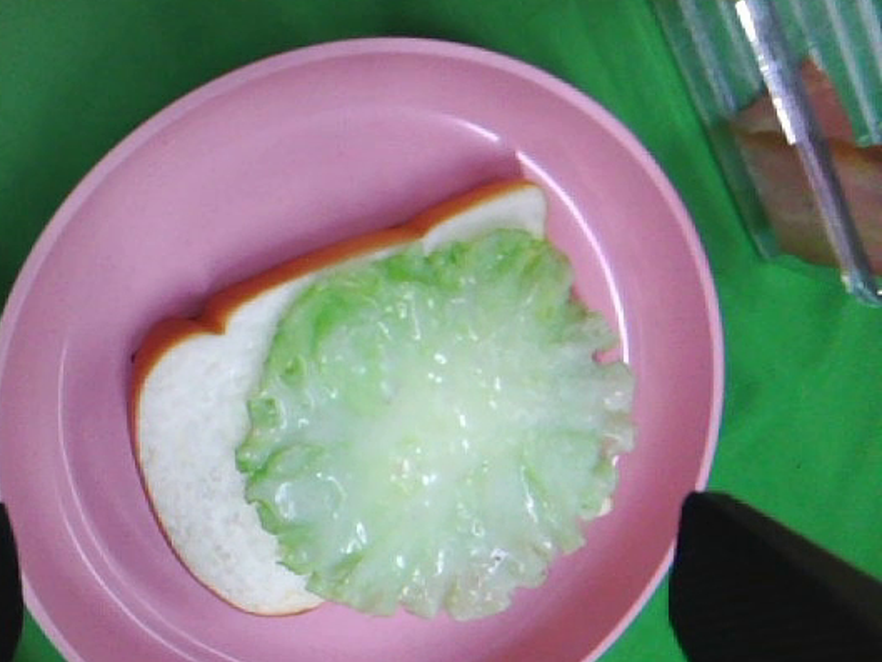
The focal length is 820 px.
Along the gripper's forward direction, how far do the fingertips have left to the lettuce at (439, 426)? 11.0cm from the fingertips.
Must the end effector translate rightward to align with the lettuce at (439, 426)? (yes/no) yes
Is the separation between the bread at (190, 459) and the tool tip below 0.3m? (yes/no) yes
